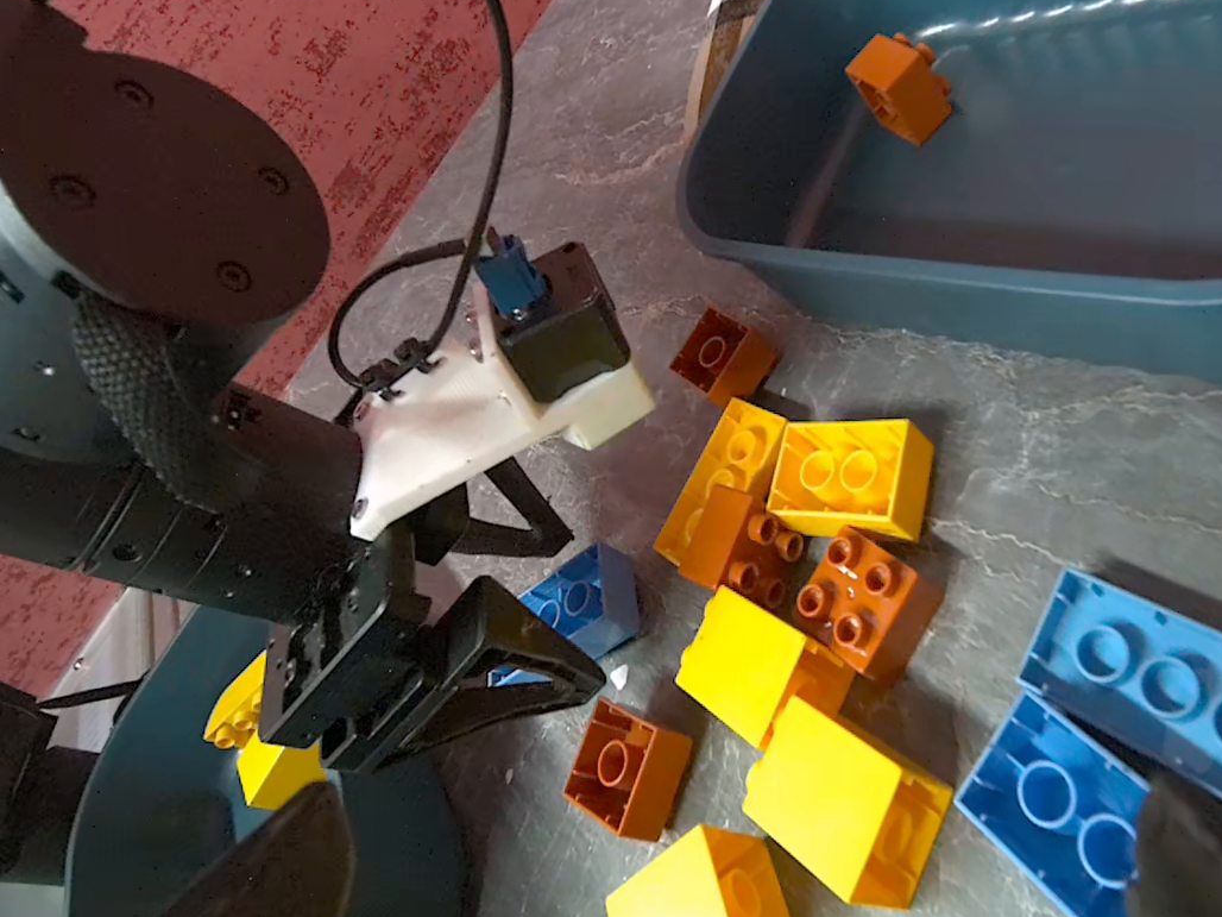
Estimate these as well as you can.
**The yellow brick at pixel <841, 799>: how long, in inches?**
1.9

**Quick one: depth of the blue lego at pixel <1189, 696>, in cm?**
18.6

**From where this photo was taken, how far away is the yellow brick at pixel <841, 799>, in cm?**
20.2

